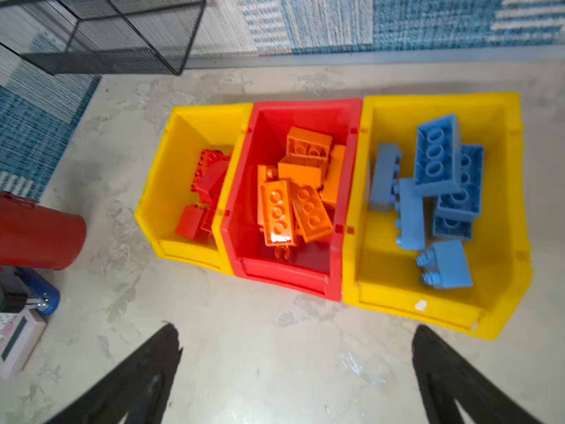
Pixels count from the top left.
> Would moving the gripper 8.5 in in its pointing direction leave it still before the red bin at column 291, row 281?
no
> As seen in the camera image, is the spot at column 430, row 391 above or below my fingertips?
below
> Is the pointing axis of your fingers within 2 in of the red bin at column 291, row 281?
no
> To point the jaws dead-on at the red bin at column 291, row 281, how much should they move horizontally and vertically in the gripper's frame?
left 0.2 in / down 3.4 in
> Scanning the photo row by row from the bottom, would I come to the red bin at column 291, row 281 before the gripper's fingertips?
no
